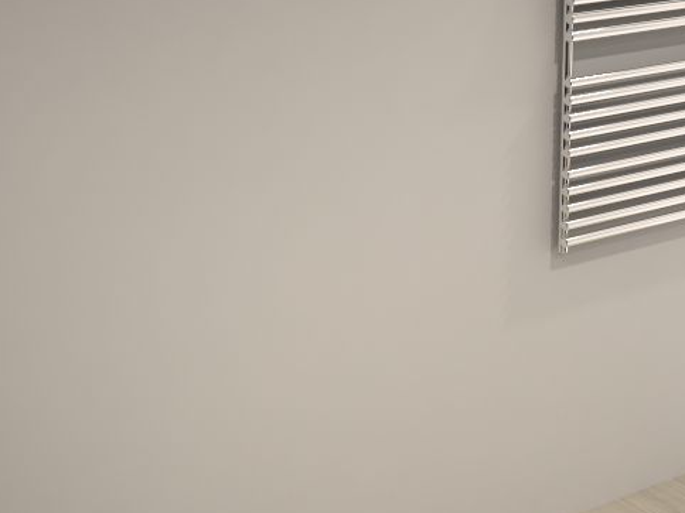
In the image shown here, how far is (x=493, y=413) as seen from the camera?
2577mm

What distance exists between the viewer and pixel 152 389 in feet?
6.98

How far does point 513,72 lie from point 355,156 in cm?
37

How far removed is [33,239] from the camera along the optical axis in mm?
1934

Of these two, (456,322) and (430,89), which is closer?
(430,89)

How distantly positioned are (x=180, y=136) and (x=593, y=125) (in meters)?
0.91

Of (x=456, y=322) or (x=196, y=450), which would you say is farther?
(x=456, y=322)

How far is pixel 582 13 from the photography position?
7.76ft

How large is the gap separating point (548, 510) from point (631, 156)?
77cm

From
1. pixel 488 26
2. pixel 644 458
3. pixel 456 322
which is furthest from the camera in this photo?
pixel 644 458

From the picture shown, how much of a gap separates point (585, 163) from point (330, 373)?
678mm

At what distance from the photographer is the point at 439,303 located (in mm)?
2424

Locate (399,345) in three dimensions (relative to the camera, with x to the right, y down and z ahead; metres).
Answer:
(0.11, 0.17, 2.40)

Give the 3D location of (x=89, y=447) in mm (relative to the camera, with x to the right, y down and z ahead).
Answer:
(-418, 315, 2094)

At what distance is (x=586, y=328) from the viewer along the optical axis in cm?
266

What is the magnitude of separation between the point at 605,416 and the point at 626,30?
2.76ft

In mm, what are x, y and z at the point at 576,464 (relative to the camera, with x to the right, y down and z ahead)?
(493, 436, 2752)

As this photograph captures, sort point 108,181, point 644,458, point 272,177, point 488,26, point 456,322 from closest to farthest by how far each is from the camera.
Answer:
point 108,181
point 272,177
point 488,26
point 456,322
point 644,458

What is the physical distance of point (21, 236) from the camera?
1.92 m

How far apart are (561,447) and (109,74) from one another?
1.32 metres

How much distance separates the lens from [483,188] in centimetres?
241

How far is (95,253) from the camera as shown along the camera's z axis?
200 cm
